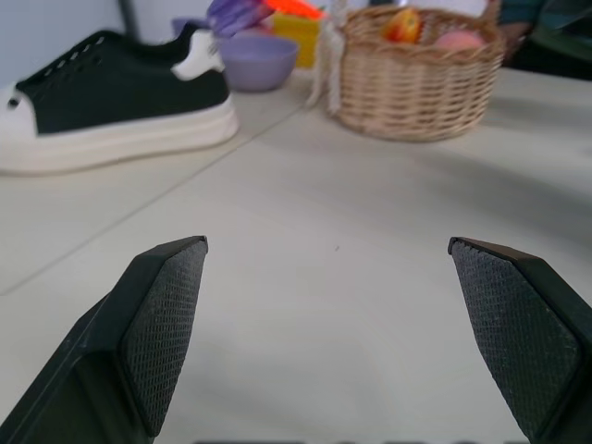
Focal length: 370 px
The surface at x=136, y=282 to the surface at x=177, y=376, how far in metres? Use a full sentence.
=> distance from the surface at x=136, y=282 to the surface at x=177, y=376 is roughly 0.024 meters
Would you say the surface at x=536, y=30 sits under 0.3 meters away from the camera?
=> no
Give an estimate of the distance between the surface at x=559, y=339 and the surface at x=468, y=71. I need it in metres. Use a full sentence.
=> The real-world distance between the surface at x=559, y=339 and the surface at x=468, y=71 is approximately 0.381 meters.
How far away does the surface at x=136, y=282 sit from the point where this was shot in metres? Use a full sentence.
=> Relative to the camera, the surface at x=136, y=282 sits at a depth of 0.070 meters.
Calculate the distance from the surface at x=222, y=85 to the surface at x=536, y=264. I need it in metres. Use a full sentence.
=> In the real scene, the surface at x=222, y=85 and the surface at x=536, y=264 are separated by 0.371 meters, point to point.
